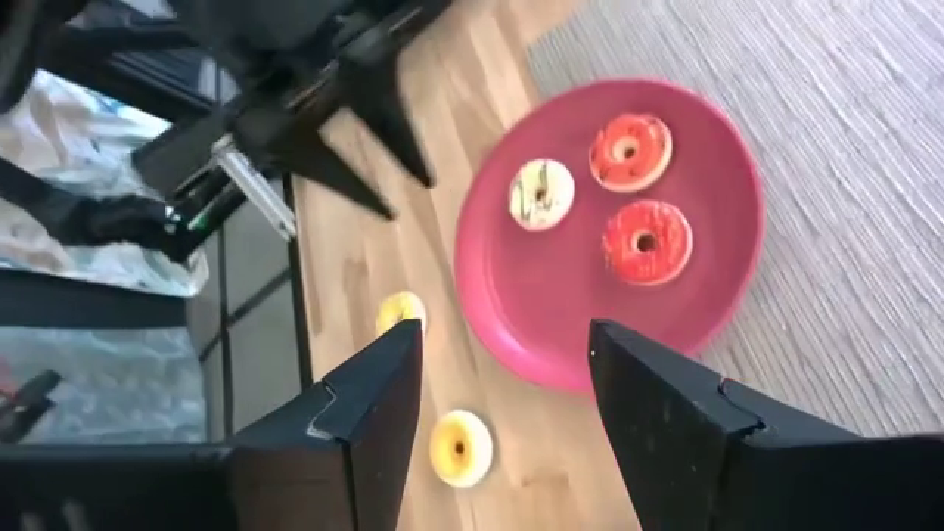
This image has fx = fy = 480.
Input: If a plan requires the orange mini donut near (630, 149) to be right of the gripper in the camera view, is that requirement met?
Output: yes
Input: Treating the image as a 2D array with row 0 at the bottom, is the orange mini donut near (630, 149) in a lower-numbered row than the red-and-white donut near (646, 235)?
Output: no
Input: Suppose you trimmed away the right half of the picture. Would most of the red-and-white donut near (646, 235) remain?
Output: no
Input: Would tapping the red-and-white donut near (646, 235) from the left move it closer to the middle of the image?
Output: no
Input: Suppose a toy car drives from the orange mini donut near (630, 149) straight to the photo's right side. Does it have to cross the middle of the photo?
Output: no
